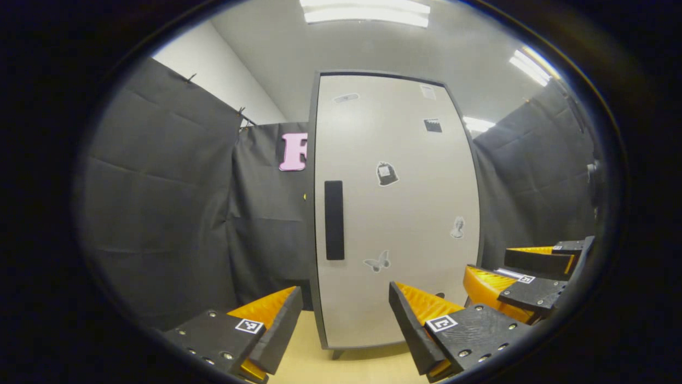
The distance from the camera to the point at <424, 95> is 36.3 centimetres.
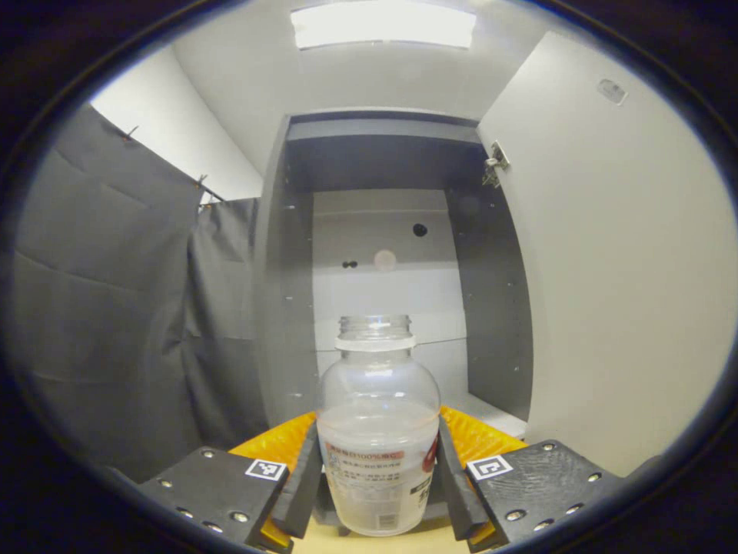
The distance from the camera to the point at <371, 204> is 58.5 centimetres.
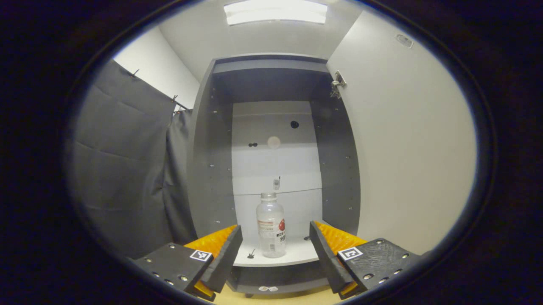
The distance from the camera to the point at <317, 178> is 56.2 centimetres.
